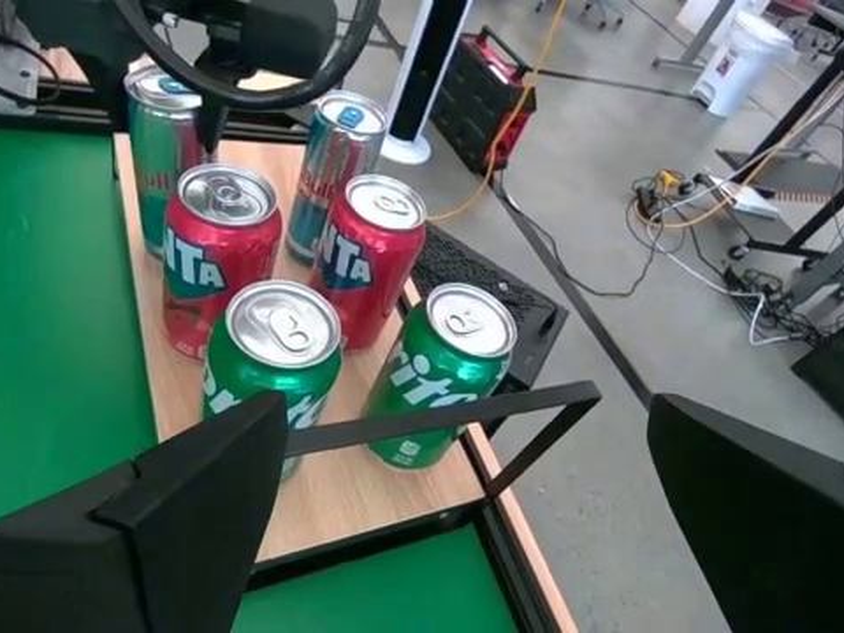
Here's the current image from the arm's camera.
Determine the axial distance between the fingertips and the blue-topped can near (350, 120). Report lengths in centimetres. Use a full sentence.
Depth-wise, along the approach, the blue-topped can near (350, 120) lies in front of the fingers by 32.0 centimetres.
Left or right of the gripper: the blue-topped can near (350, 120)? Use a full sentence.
The blue-topped can near (350, 120) lies to the gripper's left.
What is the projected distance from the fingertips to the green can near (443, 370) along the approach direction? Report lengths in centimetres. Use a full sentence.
In the pointing direction, the distance still to close between the jaws and the green can near (443, 370) is 17.7 centimetres.
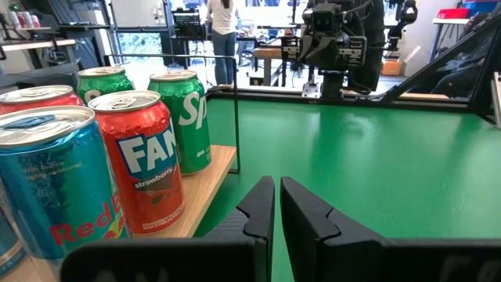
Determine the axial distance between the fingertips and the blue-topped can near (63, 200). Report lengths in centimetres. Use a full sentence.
Depth-wise, along the approach, the blue-topped can near (63, 200) lies in front of the fingers by 1.7 centimetres.
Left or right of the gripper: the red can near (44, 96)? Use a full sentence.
The red can near (44, 96) lies to the gripper's left.
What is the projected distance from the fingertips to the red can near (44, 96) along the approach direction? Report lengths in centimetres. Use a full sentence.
In the pointing direction, the distance still to close between the jaws and the red can near (44, 96) is 12.6 centimetres.
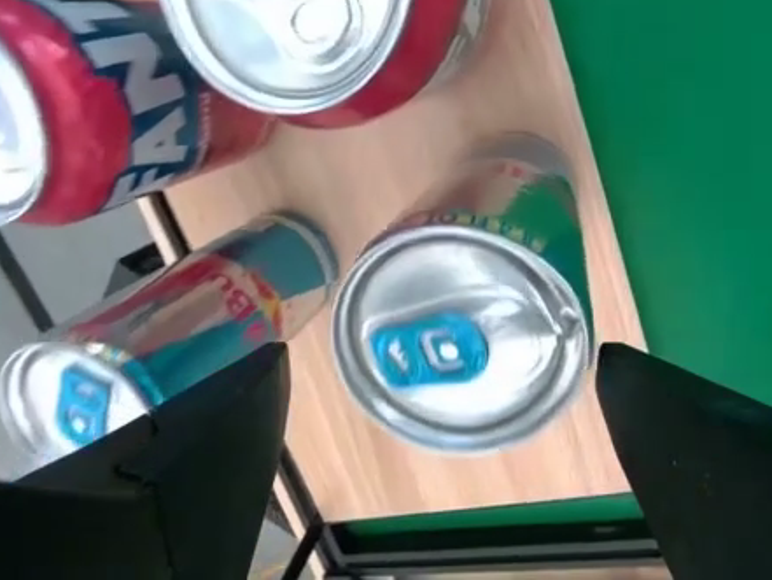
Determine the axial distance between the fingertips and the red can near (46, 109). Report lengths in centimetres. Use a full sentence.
Depth-wise, along the approach, the red can near (46, 109) lies in front of the fingers by 5.4 centimetres.
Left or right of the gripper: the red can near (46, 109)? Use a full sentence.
The red can near (46, 109) lies to the gripper's left.
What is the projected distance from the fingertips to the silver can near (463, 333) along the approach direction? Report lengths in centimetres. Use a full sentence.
In the pointing direction, the distance still to close between the jaws and the silver can near (463, 333) is 2.7 centimetres.
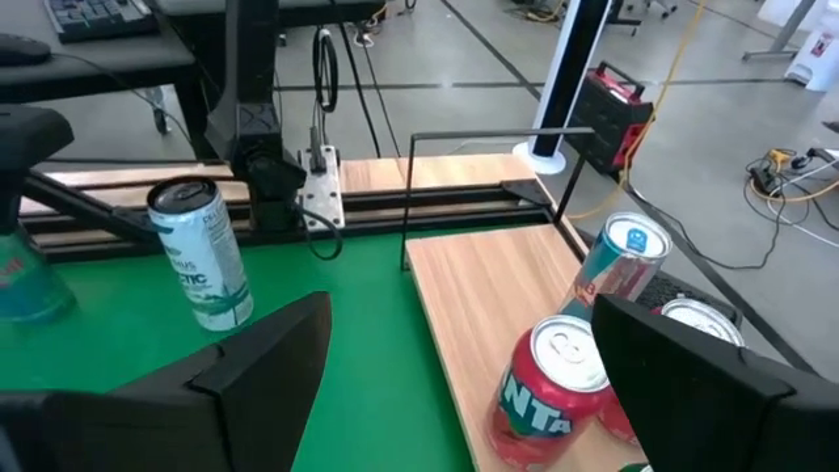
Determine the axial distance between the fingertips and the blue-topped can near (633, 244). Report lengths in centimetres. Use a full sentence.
Depth-wise, along the approach, the blue-topped can near (633, 244) lies in front of the fingers by 20.7 centimetres.
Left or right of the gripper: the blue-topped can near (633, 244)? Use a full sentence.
The blue-topped can near (633, 244) lies to the gripper's right.
